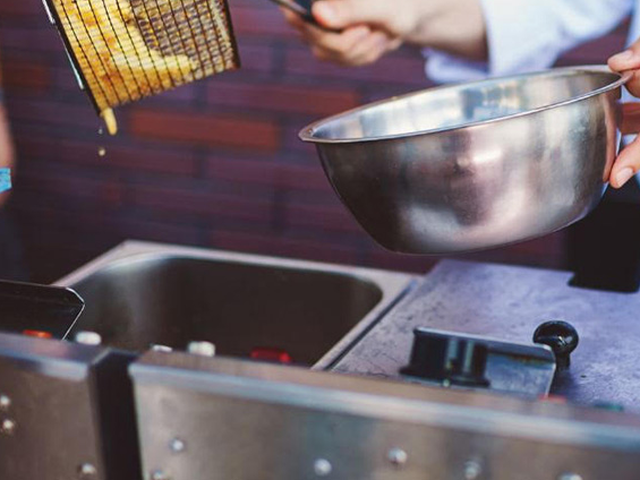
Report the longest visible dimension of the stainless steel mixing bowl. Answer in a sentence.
In the real world, the longest dimension of the stainless steel mixing bowl is about 19.6cm.
